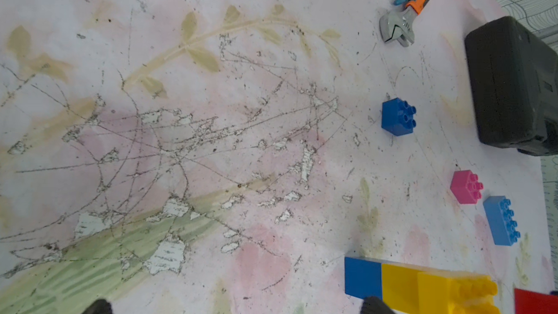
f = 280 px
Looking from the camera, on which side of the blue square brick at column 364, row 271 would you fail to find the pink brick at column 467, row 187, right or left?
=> Left.
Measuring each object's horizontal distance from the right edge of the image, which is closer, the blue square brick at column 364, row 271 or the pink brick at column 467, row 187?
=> The pink brick.
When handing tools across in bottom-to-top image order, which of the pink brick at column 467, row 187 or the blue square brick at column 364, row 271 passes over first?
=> The blue square brick.
